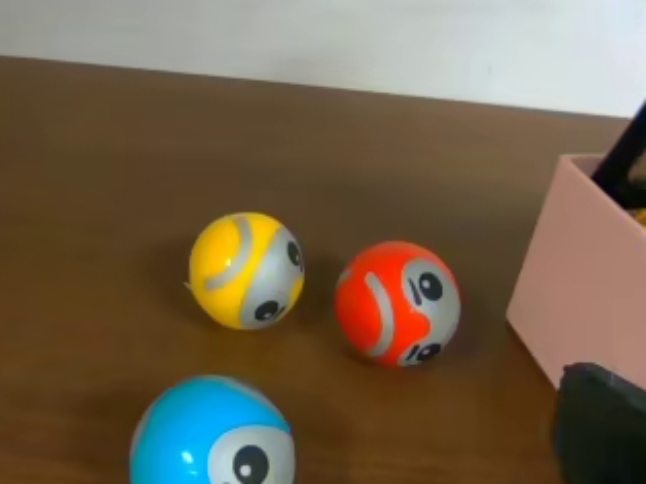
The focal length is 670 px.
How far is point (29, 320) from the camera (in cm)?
34.6
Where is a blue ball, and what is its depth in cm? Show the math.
Position in the image: (210, 441)
Opposite edges: (132, 456), (293, 456)
Span in the image = 293 - 132 = 161 px
True span ≈ 5.5 cm
Distance from the camera = focal length * true span / span in the image = 670 * 5.5 / 161 = 22.9 cm
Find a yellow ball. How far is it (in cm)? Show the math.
Position in the image: (247, 258)
Opposite edges: (246, 213), (246, 328)
Span in the image = 328 - 213 = 115 px
True span ≈ 5.6 cm
Distance from the camera = focal length * true span / span in the image = 670 * 5.6 / 115 = 32.6 cm
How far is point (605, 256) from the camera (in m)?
0.285
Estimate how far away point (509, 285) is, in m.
0.390
